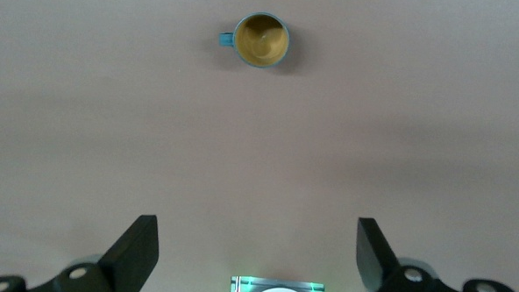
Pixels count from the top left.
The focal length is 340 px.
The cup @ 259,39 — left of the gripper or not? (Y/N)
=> Y
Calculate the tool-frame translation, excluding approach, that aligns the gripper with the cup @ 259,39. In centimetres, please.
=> It's 2.4 cm left and 11.7 cm up.
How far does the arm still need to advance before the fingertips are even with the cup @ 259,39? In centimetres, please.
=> 43.3 cm from the fingertips.
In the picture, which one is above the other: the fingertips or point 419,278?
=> The fingertips appear above point 419,278 in the picture.
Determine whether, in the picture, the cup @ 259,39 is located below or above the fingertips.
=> In the picture, the cup @ 259,39 is above the fingertips.
